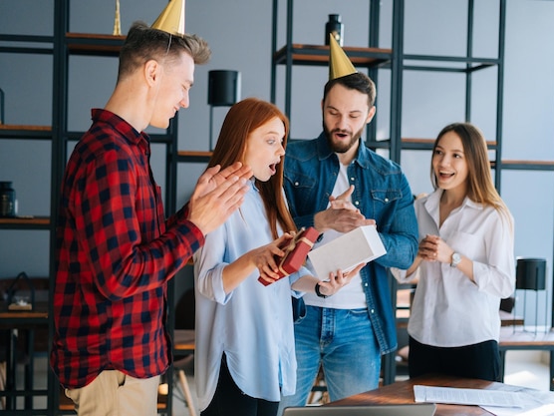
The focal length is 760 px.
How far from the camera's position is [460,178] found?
293 cm

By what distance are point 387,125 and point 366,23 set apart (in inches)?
39.9

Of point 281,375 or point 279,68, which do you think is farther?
point 279,68

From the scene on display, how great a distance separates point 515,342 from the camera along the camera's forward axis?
3.91 m

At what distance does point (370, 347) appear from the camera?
2596 mm

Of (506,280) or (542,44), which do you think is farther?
(542,44)

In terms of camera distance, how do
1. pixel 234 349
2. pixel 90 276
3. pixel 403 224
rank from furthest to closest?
1. pixel 403 224
2. pixel 234 349
3. pixel 90 276

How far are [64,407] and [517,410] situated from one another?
7.85 ft

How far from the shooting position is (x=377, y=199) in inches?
106

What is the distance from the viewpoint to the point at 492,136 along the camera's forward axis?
746 centimetres

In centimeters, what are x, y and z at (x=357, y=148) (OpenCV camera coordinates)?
(29, -22, 274)

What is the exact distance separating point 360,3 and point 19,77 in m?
3.31

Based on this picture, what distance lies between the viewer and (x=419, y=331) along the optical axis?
2.86 m

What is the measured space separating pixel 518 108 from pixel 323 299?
569cm

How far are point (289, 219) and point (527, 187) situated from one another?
585cm

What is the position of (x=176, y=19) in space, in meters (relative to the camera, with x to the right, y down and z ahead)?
(-0.25, -0.48, 1.91)

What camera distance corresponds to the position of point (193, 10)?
7136mm

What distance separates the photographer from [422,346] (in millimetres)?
2850

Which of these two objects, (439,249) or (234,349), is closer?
(234,349)

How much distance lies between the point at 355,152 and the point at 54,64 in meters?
1.69

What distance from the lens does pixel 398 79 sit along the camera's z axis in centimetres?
381

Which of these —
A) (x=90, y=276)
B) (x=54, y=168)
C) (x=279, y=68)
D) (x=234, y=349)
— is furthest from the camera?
(x=279, y=68)

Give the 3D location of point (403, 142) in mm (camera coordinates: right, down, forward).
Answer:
(653, -341, 3930)
